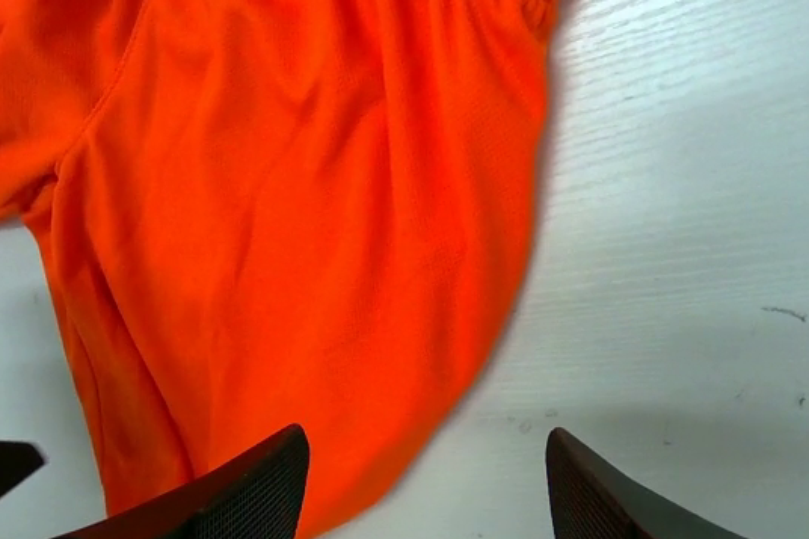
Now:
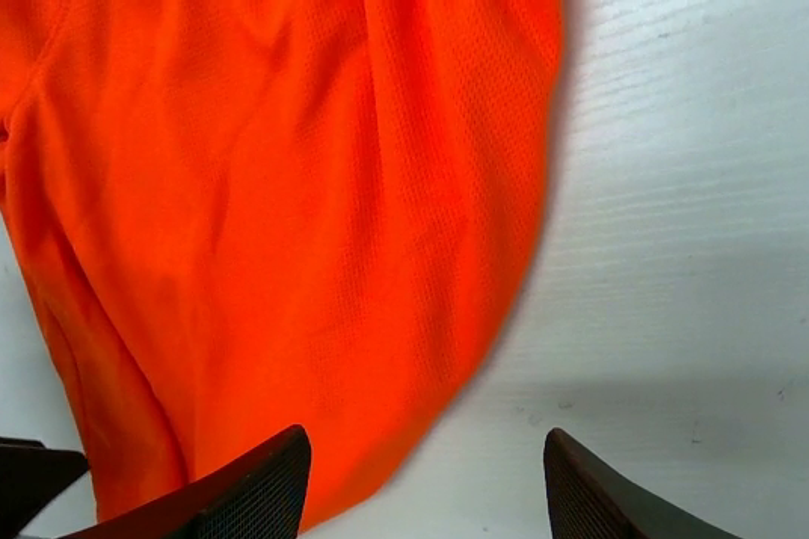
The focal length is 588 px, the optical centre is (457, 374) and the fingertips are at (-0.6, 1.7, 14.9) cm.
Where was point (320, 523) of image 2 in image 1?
[320, 534]
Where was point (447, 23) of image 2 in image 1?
[452, 84]
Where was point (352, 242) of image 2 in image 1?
[364, 269]
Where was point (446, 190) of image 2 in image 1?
[448, 223]
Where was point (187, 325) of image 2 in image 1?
[208, 345]
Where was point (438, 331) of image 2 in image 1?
[439, 345]
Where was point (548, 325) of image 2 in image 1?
[535, 341]
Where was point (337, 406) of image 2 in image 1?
[344, 418]
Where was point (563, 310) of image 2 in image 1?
[548, 327]
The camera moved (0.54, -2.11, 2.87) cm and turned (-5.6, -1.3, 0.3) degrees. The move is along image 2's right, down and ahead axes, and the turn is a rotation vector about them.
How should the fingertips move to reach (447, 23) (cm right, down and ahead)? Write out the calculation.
In image 1: (452, 84)
Lens distortion: small
With the camera's turn undone = (452, 84) rotated by (5.6, 1.3, -0.3) degrees = (464, 9)
Shift in x = 464 − 447 = 17 px
Pixels from centre = 464 − 457 = 7 px
Depth = (focal length × move right − pixels from centre × move ahead) ÷ shift = (588 × 0.54 − 7 × 2.87) ÷ 17 = (317.52 − 20.09) ÷ 17 = 297.43 ÷ 17 = 17.5 cm
Right of the camera ≈ -0.3 cm
Down from the camera ≈ -10.6 cm
From the fingertips = (right, down, depth) − fingertips = (-0.3, -10.6, 17.5) − (-0.6, 1.7, 14.9) = (0.3, -12.3, 2.6) cm
Between the fingers? no
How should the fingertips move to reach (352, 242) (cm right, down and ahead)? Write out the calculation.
In image 1: (364, 269)
Lens distortion: small
With the camera's turn undone = (364, 269) rotated by (5.6, 1.3, -0.3) degrees = (375, 209)
Shift in y = 209 − 242 = -33 px
Pixels from centre = 209 − 374 = -165 px
Depth = (focal length × move down − pixels from centre × move ahead) ÷ shift = (588 × (-2.11) − (-165) × 2.87) ÷ (-33) = (-1240.68 − (-473.55)) ÷ (-33) = -767.13 ÷ (-33) = 23.2 cm
Right of the camera = (x − centre x) × depth ÷ focal length = (352 − 457) × 23.2 ÷ 588 = -4.1 cm
Down from the camera = (y − centre y) × depth ÷ focal length = (242 − 374) × 23.2 ÷ 588 = -5.2 cm
From the fingertips = (right, down, depth) − fingertips = (-4.1, -5.2, 23.2) − (-0.6, 1.7, 14.9) = (-3.5, -6.9, 8.3) cm
Between the fingers? no
